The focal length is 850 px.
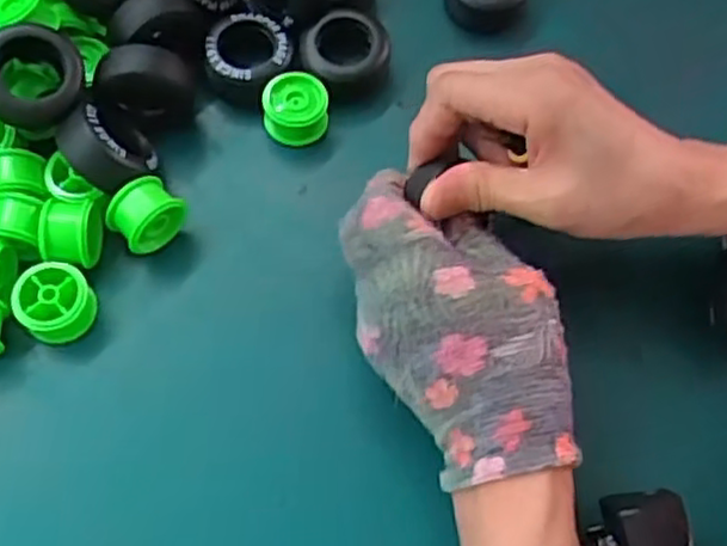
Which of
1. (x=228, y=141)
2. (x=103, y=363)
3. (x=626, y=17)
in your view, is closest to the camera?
(x=103, y=363)

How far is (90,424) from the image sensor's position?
403 millimetres

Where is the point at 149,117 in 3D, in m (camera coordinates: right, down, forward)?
(-0.113, -0.082, 0.446)

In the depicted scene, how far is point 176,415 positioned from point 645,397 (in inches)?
9.18

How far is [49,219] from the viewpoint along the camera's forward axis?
0.40 m

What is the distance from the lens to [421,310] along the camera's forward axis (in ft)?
1.12

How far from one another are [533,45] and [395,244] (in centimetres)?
20.8

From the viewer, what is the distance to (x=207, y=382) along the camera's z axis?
41.6cm

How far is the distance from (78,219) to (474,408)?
20.8 cm

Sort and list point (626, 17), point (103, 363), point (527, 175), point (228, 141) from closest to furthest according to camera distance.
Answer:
1. point (527, 175)
2. point (103, 363)
3. point (228, 141)
4. point (626, 17)

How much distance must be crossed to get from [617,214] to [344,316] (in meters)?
0.14

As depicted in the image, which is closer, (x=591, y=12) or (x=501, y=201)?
(x=501, y=201)

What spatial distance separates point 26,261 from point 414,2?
0.26 metres

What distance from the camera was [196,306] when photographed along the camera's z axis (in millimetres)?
423

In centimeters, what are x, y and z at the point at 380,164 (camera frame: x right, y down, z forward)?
(0.9, -5.9, 45.6)

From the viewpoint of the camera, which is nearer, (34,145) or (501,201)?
(501,201)

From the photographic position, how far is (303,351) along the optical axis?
16.54 inches

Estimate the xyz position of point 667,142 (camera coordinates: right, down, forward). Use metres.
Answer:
(0.133, -0.057, 0.367)

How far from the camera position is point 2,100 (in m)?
0.39

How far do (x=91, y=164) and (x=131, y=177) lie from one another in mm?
19

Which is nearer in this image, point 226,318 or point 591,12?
point 226,318

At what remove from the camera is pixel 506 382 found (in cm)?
32.9

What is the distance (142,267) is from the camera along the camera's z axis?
422 mm
